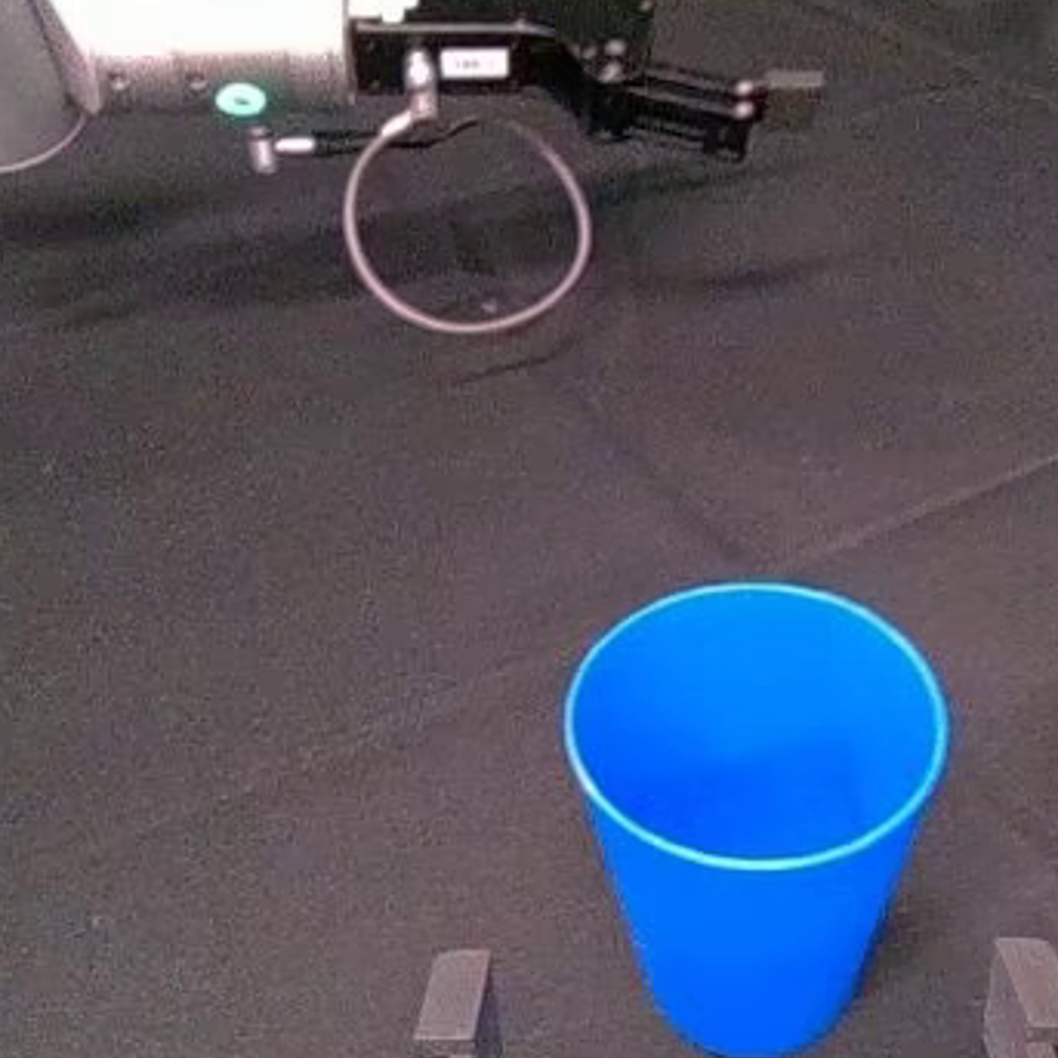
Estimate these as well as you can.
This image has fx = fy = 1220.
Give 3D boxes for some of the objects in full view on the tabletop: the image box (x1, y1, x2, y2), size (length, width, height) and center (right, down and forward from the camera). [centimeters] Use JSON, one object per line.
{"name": "blue plastic cup", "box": [564, 583, 950, 1058], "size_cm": [6.3, 6.2, 8.3], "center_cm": [4.2, 6.1, 22.5]}

